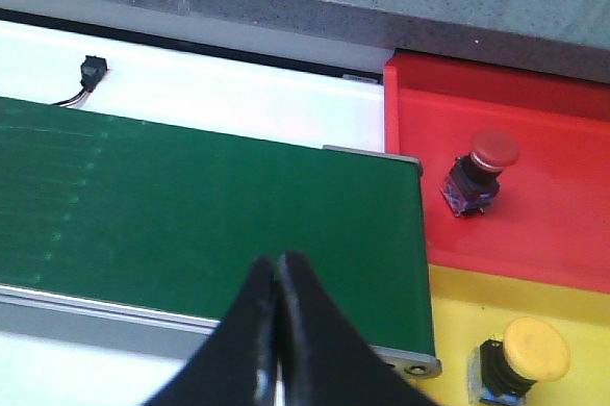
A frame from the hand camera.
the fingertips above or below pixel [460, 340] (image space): above
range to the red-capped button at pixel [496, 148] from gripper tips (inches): 13
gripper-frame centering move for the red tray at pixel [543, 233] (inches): 9 right, 6 down
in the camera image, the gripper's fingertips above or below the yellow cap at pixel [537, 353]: above
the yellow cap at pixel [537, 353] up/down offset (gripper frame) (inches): 5 down
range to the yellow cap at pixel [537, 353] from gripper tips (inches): 9
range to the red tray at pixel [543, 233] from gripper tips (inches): 15
